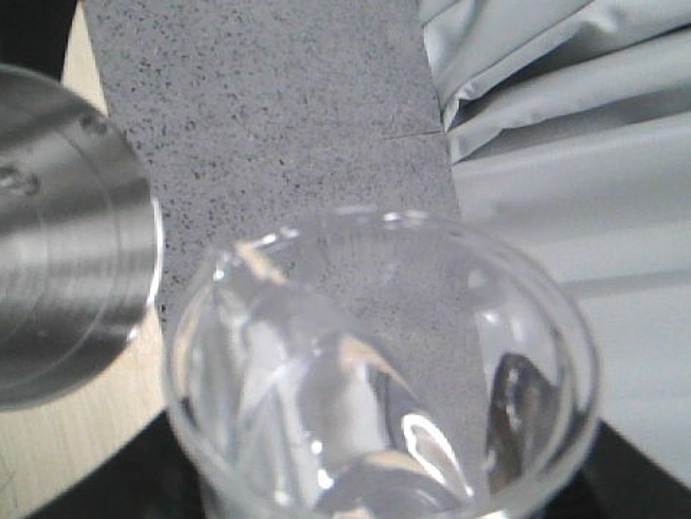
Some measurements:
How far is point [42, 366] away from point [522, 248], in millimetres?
Taking depth into account, point [42, 366] and point [522, 248] are 495 mm apart.
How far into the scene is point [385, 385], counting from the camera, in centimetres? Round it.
In this image, the depth of point [385, 385] is roughly 11 cm.
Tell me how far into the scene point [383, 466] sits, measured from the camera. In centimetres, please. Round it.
Relative to the camera, point [383, 466] sits at a depth of 10 cm.
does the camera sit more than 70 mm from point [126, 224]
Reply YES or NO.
YES
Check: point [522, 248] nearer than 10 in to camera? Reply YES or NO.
NO
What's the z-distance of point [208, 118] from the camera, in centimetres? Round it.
From the viewpoint of this photo, point [208, 118] is 34 cm away.
